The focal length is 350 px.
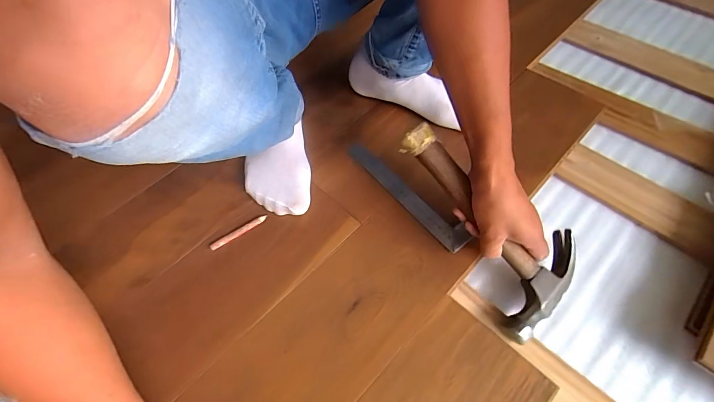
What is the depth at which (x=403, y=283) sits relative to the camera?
0.47m

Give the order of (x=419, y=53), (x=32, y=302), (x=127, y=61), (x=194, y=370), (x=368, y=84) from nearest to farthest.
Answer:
(x=127, y=61), (x=32, y=302), (x=194, y=370), (x=419, y=53), (x=368, y=84)

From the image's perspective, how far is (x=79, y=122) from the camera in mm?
185

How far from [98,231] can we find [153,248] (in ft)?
0.30

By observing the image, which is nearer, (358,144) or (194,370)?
(194,370)

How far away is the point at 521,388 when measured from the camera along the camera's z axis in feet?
1.29

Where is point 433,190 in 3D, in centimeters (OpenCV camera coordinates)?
(11.4, -1.6, 52.8)

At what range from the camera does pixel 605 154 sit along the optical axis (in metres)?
0.58

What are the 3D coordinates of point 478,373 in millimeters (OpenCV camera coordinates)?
(138, 196, 402)

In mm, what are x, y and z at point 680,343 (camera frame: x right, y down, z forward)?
(386, 170, 421)

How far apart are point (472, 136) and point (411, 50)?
20.9 cm

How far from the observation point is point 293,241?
512mm

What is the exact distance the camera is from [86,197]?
519 millimetres

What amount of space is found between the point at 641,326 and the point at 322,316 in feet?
1.31

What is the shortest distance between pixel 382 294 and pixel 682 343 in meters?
0.36

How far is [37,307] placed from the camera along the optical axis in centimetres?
27.9

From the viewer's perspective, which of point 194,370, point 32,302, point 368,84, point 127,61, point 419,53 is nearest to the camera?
point 127,61

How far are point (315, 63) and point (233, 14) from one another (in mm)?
499

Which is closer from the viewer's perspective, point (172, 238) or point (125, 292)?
point (125, 292)

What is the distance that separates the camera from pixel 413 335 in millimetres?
433

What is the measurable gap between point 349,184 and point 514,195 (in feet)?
0.82

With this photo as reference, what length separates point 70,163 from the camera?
50.3 centimetres

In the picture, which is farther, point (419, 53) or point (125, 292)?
point (419, 53)
